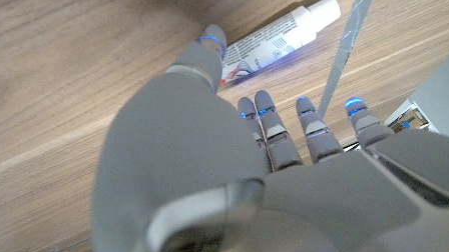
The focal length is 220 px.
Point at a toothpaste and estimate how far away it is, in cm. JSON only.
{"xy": [276, 42], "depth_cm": 16.2}
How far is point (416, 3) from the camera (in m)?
0.21
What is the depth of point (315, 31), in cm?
16.1
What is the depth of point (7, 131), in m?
0.17
